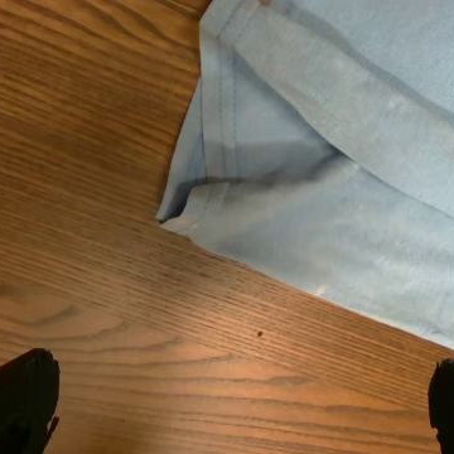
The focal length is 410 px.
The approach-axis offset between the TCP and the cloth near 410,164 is 4.7 inches.
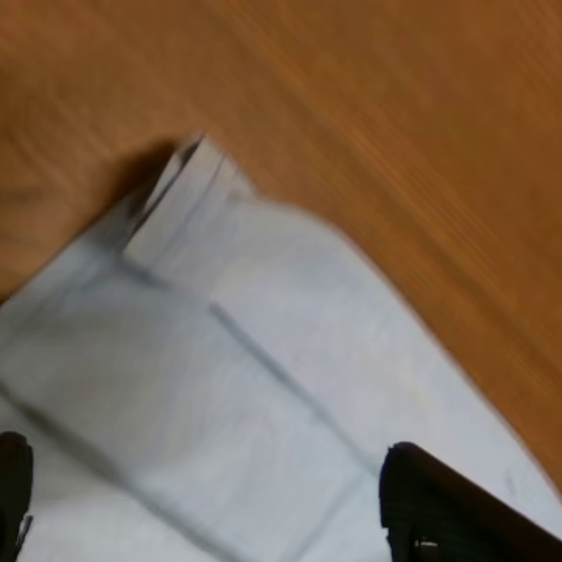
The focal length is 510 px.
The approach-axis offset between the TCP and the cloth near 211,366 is 3.6 inches.
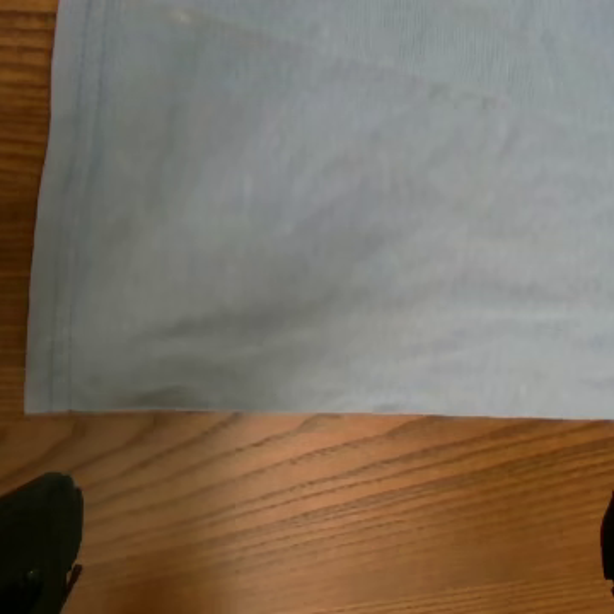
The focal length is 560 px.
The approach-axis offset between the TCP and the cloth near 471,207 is 6.1 inches.
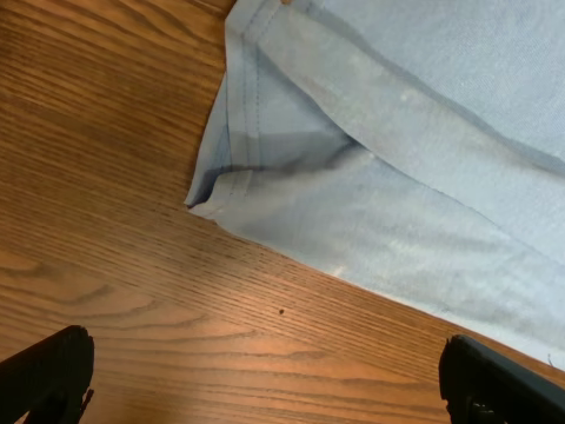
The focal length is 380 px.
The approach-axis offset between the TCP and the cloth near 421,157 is 4.7 inches.
